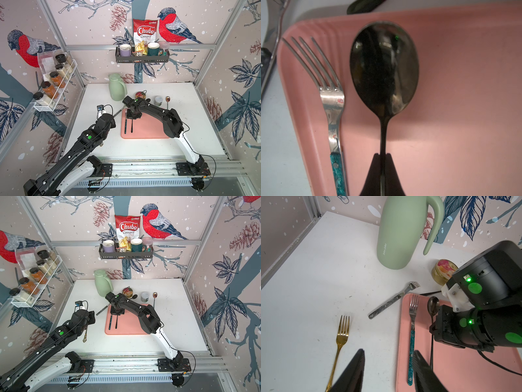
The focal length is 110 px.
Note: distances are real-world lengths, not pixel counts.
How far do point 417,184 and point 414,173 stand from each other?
0.015 m

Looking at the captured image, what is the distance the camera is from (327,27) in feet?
0.262

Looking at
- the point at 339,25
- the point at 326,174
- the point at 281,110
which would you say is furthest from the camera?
the point at 326,174

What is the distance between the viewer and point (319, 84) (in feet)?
0.318

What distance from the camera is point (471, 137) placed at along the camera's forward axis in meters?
0.105

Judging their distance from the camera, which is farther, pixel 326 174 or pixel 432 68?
pixel 326 174

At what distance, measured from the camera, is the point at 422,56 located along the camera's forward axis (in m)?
0.087

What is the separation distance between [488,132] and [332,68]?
0.145 meters

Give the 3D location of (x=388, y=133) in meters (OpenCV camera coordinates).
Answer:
(-0.003, 0.033, 0.109)

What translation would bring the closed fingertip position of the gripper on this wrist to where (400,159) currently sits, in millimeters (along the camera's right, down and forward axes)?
(17, 10, 22)

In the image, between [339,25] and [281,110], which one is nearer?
[339,25]

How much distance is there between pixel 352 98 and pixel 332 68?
0.096 ft

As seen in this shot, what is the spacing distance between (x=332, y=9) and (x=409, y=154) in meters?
0.138

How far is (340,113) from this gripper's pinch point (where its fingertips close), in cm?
5.6

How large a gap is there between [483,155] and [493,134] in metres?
0.022

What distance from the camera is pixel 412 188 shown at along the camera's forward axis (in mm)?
128

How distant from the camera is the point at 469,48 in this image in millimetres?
85

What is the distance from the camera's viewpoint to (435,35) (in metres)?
0.083

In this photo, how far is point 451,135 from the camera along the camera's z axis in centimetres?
10.6

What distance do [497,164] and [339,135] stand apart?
0.505 ft

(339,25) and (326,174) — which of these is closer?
(339,25)

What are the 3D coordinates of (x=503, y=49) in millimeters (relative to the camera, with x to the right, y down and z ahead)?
(78, -32, 84)

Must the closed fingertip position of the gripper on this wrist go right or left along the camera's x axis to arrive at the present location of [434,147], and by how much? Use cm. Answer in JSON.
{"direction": "right", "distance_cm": 4.9}

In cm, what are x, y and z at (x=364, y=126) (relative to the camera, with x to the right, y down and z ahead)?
(-2.8, 2.7, 10.8)

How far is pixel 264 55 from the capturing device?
0.086 metres

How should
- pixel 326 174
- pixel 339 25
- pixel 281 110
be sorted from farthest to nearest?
pixel 326 174 > pixel 281 110 > pixel 339 25

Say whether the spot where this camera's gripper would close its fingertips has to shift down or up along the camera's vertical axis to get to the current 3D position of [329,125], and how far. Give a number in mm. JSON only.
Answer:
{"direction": "up", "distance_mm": 24}
